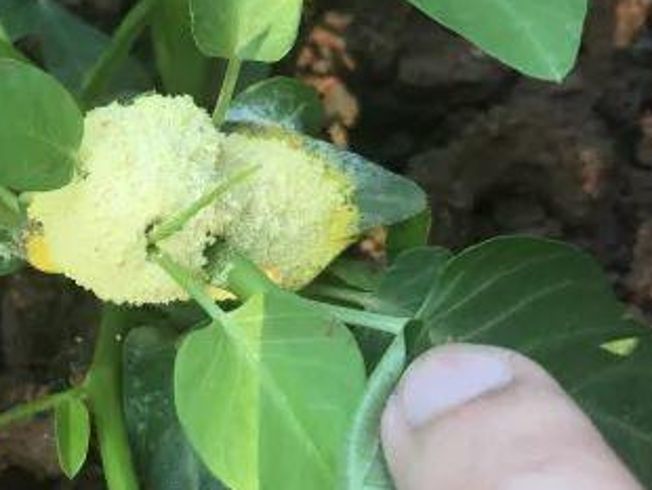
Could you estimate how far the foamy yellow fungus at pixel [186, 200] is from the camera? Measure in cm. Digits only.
21.8
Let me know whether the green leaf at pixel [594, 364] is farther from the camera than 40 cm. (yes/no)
no
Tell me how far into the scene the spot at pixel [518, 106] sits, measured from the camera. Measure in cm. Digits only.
26.8
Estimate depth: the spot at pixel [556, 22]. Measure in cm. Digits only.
19.4
